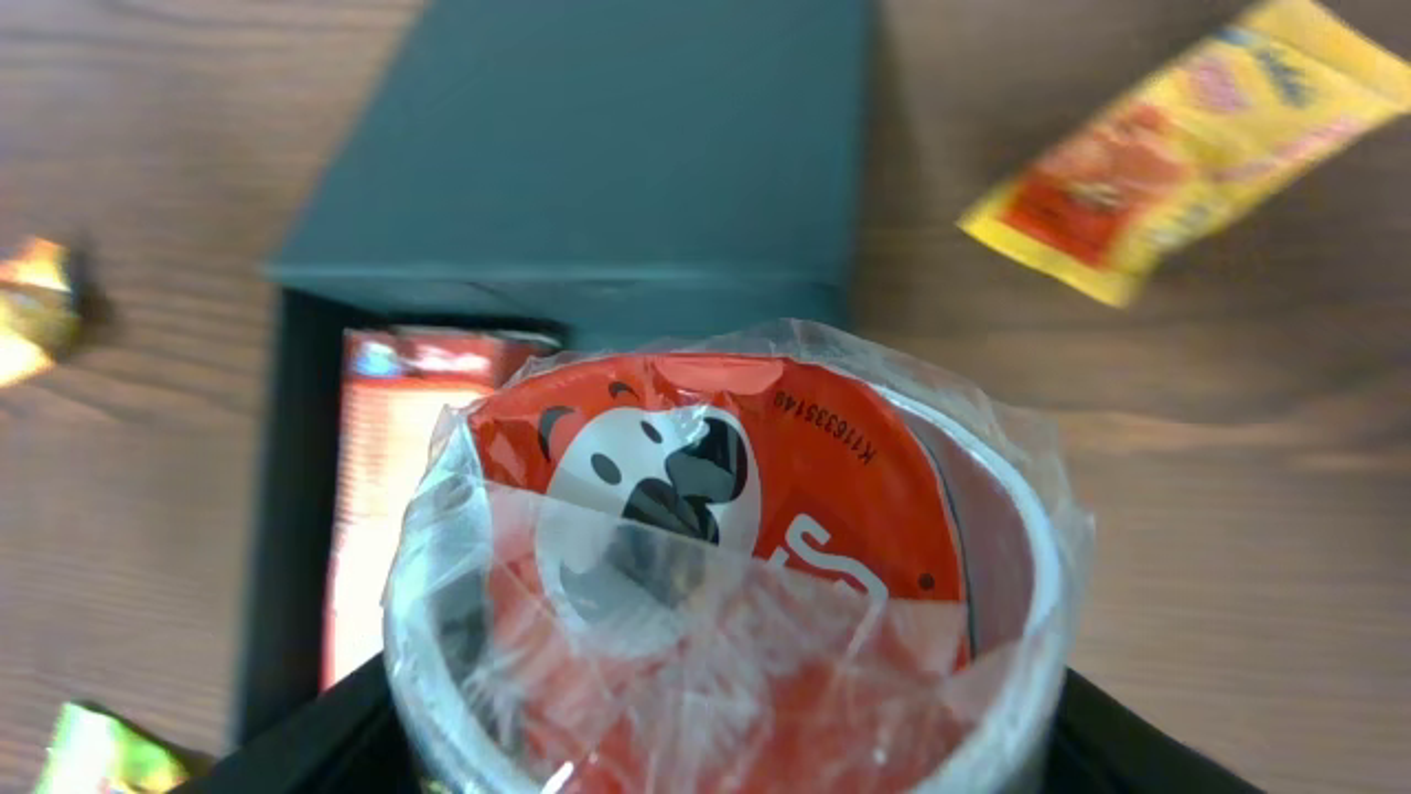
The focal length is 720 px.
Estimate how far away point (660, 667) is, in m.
0.064
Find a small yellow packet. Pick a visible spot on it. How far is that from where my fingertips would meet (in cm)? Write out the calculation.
Where the fingertips would meet: pixel (697, 656), depth ≈ 9.5 cm
Small yellow packet: pixel (1286, 87), depth ≈ 22.4 cm
Forward = object depth − fingertip depth = 22.4 − 9.5 = 12.9 cm
Right of the fingertips ≈ 18.6 cm
Down from the fingertips ≈ -13.2 cm
Total distance = √(forward² + right² + down²) = √(12.9² + 18.6² + (-13.2)²) = 26.2 cm
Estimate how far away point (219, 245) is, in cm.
35.1
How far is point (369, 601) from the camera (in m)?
0.264
